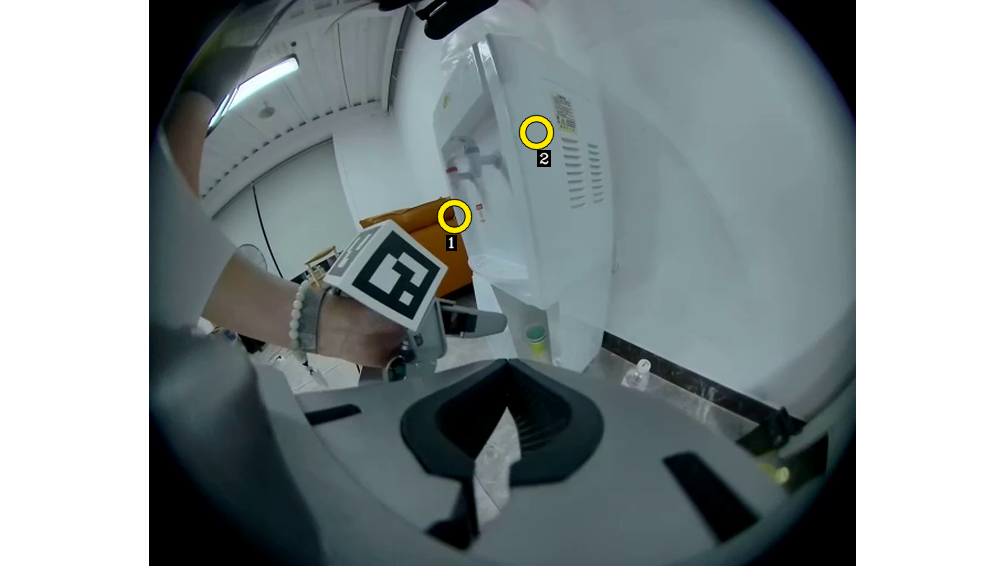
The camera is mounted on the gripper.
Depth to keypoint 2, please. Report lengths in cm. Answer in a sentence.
Looking through the camera, keypoint 2 is about 18.0 cm away.
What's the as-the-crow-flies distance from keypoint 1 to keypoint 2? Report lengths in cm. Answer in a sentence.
The actual distance between keypoint 1 and keypoint 2 is close to 85.7 cm.
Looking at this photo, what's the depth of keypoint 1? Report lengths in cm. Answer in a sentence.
Relative to the camera, keypoint 1 sits at a depth of 93.6 cm.
